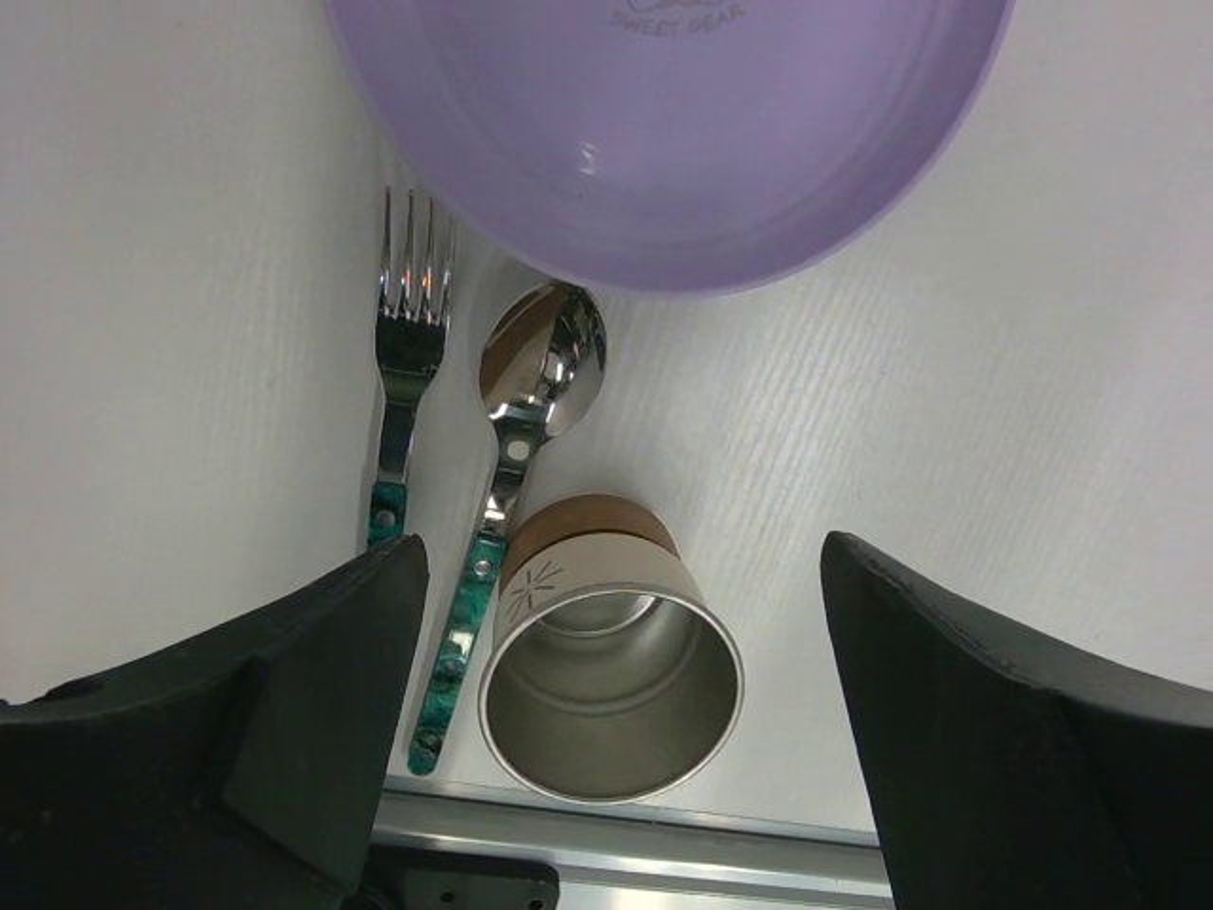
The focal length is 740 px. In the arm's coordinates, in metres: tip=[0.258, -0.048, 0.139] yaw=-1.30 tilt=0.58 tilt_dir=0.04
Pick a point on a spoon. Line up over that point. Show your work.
Spoon: at (544, 351)
Where the gripper would land: (575, 412)
Offset right in the picture ≈ -0.010 m
Offset up in the picture ≈ 0.024 m
Picture right, in the arm's axes = (cos(yaw), sin(yaw)) = (cos(-1.30), sin(-1.30)) = (0.267, -0.964)
Picture up, in the arm's axes = (-sin(yaw), cos(yaw)) = (0.964, 0.267)
Move = offset right * picture right + offset up * picture up = -0.010 * (0.267, -0.964) + 0.024 * (0.964, 0.267) = (0.020, 0.016) m
Goal = tip + move = (0.258, -0.048) + (0.020, 0.016) = (0.278, -0.032) m
Distance to move = sqrt(0.020^2 + 0.016^2) = 0.026 m
Lined up before moving (within 0.02 m)? 0.026 >= 0.02, so no
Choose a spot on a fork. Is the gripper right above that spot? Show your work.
Fork: at (414, 304)
Where the gripper would land: (575, 412)
Offset right in the picture ≈ -0.053 m
Offset up in the picture ≈ 0.038 m
Picture right, in the arm's axes = (cos(yaw), sin(yaw)) = (cos(-1.30), sin(-1.30)) = (0.267, -0.964)
Picture up, in the arm's axes = (-sin(yaw), cos(yaw)) = (0.964, 0.267)
Move = offset right * picture right + offset up * picture up = -0.053 * (0.267, -0.964) + 0.038 * (0.964, 0.267) = (0.022, 0.061) m
Goal = tip + move = (0.258, -0.048) + (0.022, 0.061) = (0.280, 0.013) m
Distance to move = sqrt(0.022^2 + 0.061^2) = 0.065 m
Lined up (within 0.02 m)? 0.065 >= 0.02, so no
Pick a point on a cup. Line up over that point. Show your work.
Cup: at (613, 683)
Where the gripper would land: (575, 412)
Offset right in the picture ≈ 0.010 m
Offset up in the picture ≈ -0.098 m
Picture right, in the arm's axes = (cos(yaw), sin(yaw)) = (cos(-1.30), sin(-1.30)) = (0.267, -0.964)
Picture up, in the arm's axes = (-sin(yaw), cos(yaw)) = (0.964, 0.267)
Move = offset right * picture right + offset up * picture up = 0.010 * (0.267, -0.964) + (-0.098) * (0.964, 0.267) = (-0.092, -0.036) m
Goal = tip + move = (0.258, -0.048) + (-0.092, -0.036) = (0.166, -0.084) m
Distance to move = sqrt((-0.092)^2 + (-0.036)^2) = 0.099 m
Lined up before moving (within 0.02 m)? 0.099 >= 0.02, so no
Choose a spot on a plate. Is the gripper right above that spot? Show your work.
Plate: at (664, 146)
Where the gripper would land: (575, 412)
Offset right in the picture ≈ 0.031 m
Offset up in the picture ≈ 0.087 m
Picture right, in the arm's axes = (cos(yaw), sin(yaw)) = (cos(-1.30), sin(-1.30)) = (0.267, -0.964)
Picture up, in the arm's axes = (-sin(yaw), cos(yaw)) = (0.964, 0.267)
Move = offset right * picture right + offset up * picture up = 0.031 * (0.267, -0.964) + 0.087 * (0.964, 0.267) = (0.092, -0.007) m
Goal = tip + move = (0.258, -0.048) + (0.092, -0.007) = (0.350, -0.055) m
Distance to move = sqrt(0.092^2 + (-0.007)^2) = 0.092 m
Lined up (within 0.02 m)? 0.092 >= 0.02, so no
